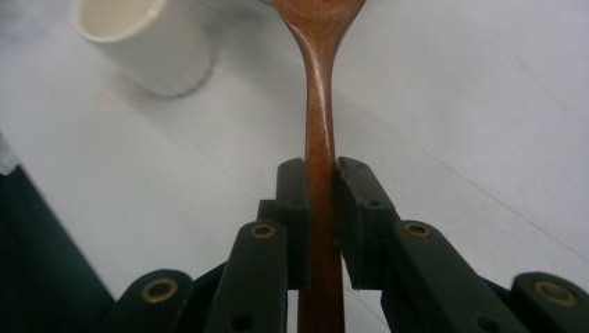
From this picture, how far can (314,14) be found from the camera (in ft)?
0.399

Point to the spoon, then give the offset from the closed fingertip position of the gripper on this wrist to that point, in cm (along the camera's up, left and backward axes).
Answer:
(320,89), offset (3.6, -0.1, -0.5)

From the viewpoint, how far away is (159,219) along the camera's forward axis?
0.206 meters

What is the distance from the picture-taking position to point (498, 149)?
17.9 cm

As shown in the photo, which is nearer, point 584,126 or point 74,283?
point 584,126

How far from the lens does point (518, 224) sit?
0.166 meters

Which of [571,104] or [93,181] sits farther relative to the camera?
[93,181]

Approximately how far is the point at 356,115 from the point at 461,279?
15.7cm

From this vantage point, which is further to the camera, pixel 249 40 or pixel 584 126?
pixel 249 40

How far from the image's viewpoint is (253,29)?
0.239 metres

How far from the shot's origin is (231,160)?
21.0cm

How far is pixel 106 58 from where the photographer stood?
0.860 ft

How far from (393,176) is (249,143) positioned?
3.87 inches

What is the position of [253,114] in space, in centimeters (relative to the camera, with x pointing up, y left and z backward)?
(3.7, 2.9, -21.7)

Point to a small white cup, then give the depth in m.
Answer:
(142, 42), 0.176 m

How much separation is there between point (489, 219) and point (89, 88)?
12.30 inches

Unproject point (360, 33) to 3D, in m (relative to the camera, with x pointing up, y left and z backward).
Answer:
(0.096, -0.049, -0.220)

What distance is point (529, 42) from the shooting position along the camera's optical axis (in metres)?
0.194

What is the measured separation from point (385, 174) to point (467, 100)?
2.80 inches
